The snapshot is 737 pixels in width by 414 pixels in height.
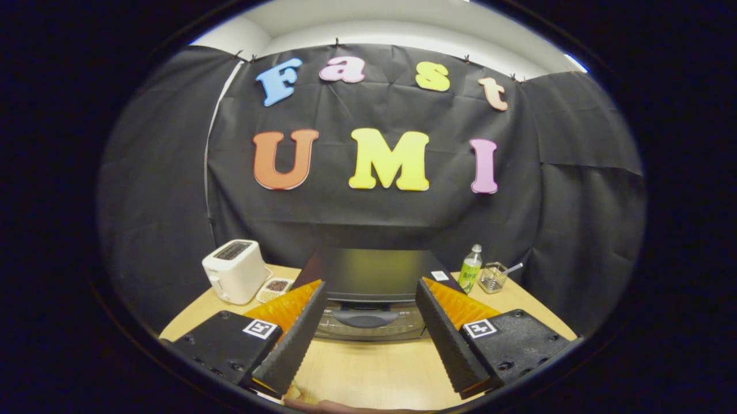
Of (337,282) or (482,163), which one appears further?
(482,163)

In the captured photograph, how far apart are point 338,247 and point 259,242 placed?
0.38m

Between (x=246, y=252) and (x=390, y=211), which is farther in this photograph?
(x=390, y=211)

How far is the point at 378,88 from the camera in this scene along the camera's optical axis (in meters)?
0.72

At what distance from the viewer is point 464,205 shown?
2.562ft

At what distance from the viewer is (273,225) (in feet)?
2.38

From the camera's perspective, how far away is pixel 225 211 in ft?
2.24

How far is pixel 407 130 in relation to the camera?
2.497 feet

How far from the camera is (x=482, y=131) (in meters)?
0.77

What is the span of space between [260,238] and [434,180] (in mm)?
838

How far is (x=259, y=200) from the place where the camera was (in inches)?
27.77

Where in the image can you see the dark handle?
[366, 318]

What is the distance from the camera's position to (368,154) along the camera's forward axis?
0.75 m

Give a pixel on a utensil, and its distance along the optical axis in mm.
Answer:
(495,277), 523 mm

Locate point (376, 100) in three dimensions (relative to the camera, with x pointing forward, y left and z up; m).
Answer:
(0.730, -0.012, 0.591)

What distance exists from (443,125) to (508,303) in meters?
0.91

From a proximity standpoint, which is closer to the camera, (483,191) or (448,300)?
(448,300)

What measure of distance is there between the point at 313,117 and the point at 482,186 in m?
0.87

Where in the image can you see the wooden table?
(374,374)

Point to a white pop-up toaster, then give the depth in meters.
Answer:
(234, 270), 0.353 meters

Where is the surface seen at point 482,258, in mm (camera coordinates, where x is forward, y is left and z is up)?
(821, -573, -295)

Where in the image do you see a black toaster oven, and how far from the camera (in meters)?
(372, 274), 0.361 meters

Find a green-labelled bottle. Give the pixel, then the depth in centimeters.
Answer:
[470, 269], 47.9 centimeters
